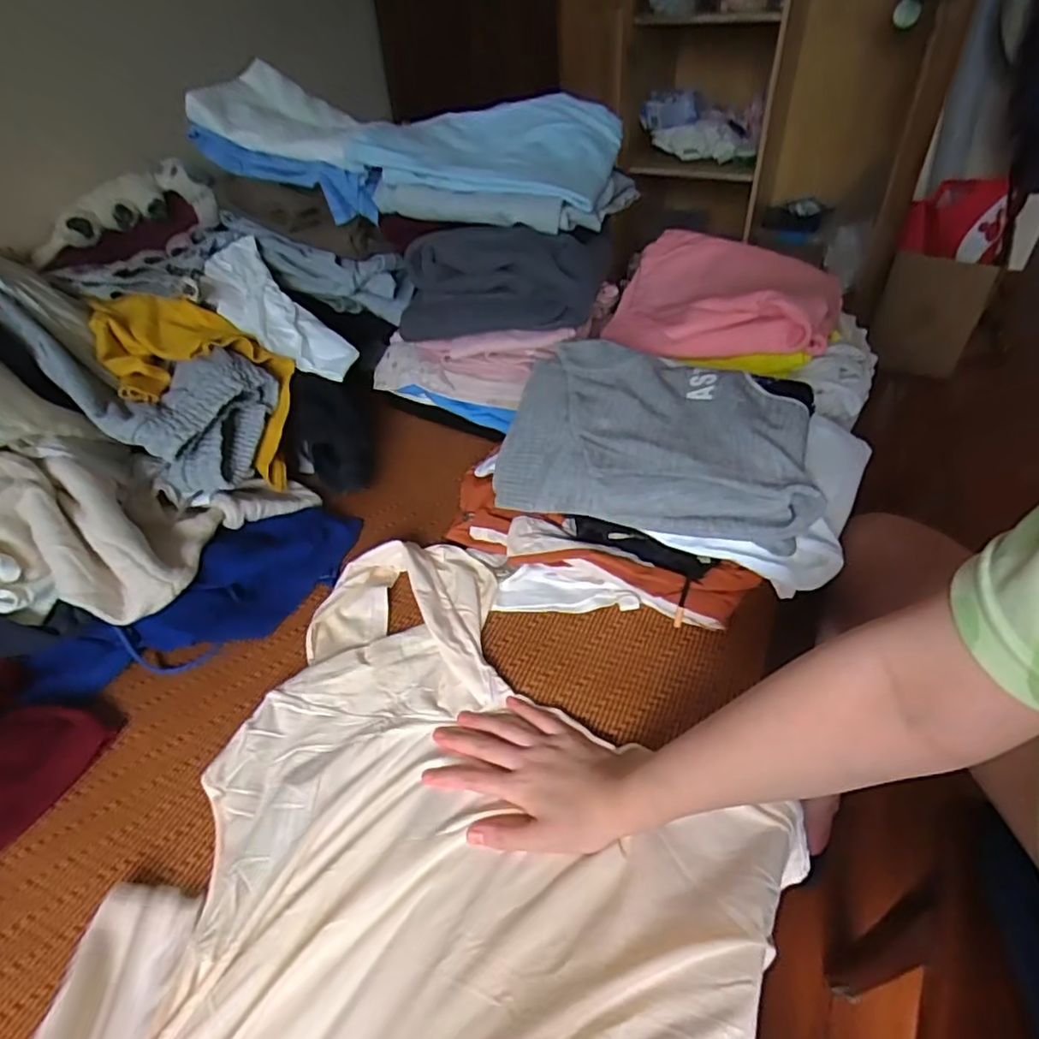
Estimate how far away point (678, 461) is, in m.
0.58
